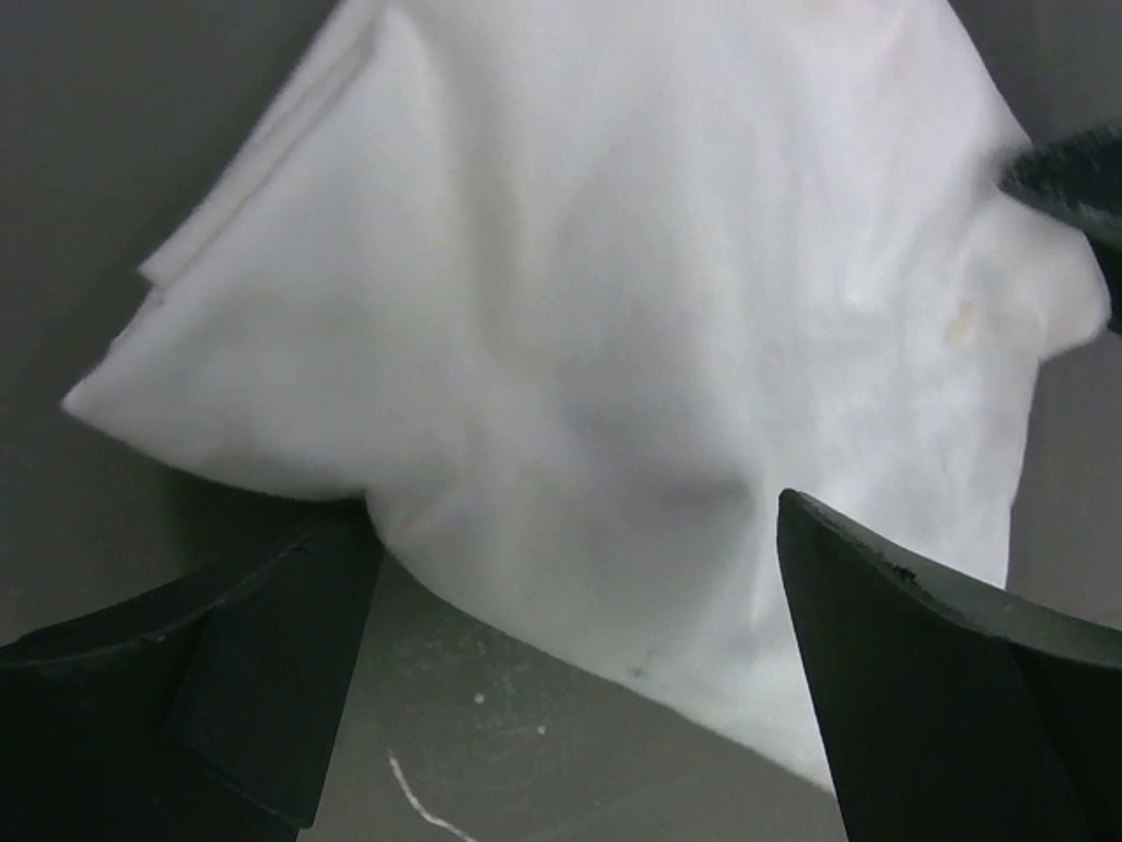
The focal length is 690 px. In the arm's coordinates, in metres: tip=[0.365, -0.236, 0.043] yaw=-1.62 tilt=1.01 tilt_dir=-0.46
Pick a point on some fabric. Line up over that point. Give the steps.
Fabric: at (563, 279)
Where the gripper would land: (564, 508)
Gap right in the image: about -0.003 m
Gap up in the image: about 0.050 m
Image right, in the arm's axes = (cos(yaw), sin(yaw)) = (cos(-1.62), sin(-1.62)) = (-0.049, -0.999)
Image up, in the arm's axes = (-sin(yaw), cos(yaw)) = (0.999, -0.049)
Move = gap right * image right + gap up * image up = -0.003 * (-0.049, -0.999) + 0.050 * (0.999, -0.049) = (0.050, 0.001) m
Target = tip + move = (0.365, -0.236) + (0.050, 0.001) = (0.415, -0.235) m
Distance to move = sqrt(0.050^2 + 0.001^2) = 0.050 m
Already lined up (within 0.02 m)? 0.050 >= 0.02, so no
